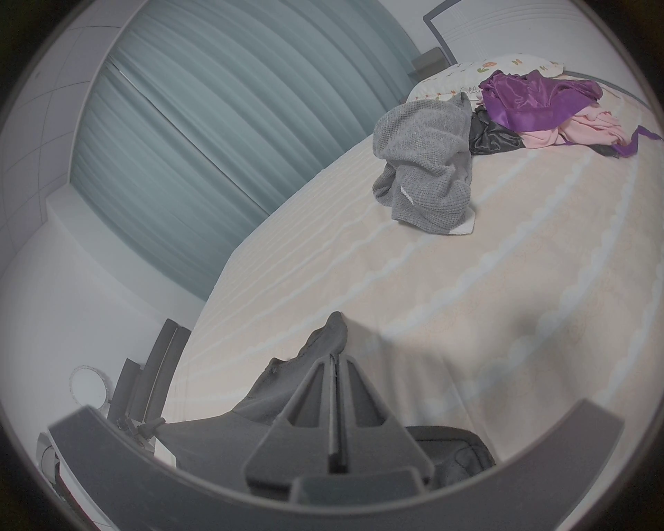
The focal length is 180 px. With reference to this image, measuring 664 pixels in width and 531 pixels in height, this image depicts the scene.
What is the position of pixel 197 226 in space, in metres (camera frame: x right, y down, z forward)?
(-1.281, -0.371, 1.448)

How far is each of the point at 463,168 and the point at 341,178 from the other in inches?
17.56

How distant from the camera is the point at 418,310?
6.22 inches

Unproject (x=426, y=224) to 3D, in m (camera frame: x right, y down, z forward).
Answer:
(0.109, -0.047, 0.190)

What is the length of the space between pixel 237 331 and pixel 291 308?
0.200 metres

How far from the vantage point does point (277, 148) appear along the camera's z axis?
1.104 metres

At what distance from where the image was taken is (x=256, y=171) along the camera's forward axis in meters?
1.192

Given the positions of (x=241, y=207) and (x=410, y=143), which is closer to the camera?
(x=410, y=143)

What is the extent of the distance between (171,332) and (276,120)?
2.339 metres

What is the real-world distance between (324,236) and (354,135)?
43.99 inches

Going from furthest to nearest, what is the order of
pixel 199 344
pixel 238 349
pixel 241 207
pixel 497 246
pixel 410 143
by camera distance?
pixel 241 207
pixel 199 344
pixel 238 349
pixel 410 143
pixel 497 246

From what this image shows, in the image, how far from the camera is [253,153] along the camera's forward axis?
1.105 meters

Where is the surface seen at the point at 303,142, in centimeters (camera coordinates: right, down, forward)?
(-19.7, -85.6, 109.7)

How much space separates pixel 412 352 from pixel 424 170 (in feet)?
0.631

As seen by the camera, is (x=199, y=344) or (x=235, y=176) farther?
(x=235, y=176)

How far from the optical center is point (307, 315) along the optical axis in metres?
0.259

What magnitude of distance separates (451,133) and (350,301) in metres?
0.281

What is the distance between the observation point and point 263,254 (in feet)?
2.016

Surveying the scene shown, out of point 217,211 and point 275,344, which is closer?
point 275,344

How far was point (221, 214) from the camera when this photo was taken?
139.2 cm

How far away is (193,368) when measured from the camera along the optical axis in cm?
44.3

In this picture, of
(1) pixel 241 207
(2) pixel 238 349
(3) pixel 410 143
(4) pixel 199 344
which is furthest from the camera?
(1) pixel 241 207

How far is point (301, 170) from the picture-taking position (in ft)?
4.004
